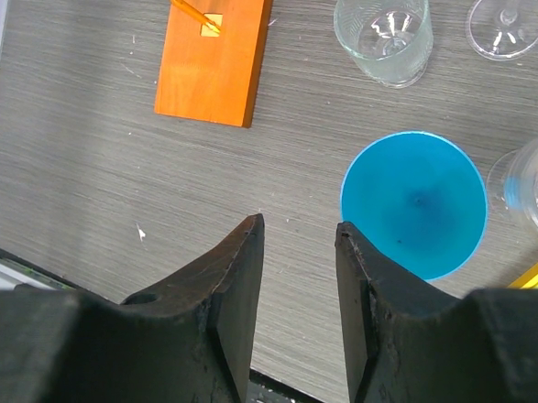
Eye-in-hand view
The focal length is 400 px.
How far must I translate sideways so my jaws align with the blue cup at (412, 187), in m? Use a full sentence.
Measured sideways from the fingers, the position of the blue cup at (412, 187) is 0.081 metres to the right.
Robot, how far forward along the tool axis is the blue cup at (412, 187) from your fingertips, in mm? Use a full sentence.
The along-axis distance from the fingertips to the blue cup at (412, 187) works out to 100 millimetres.
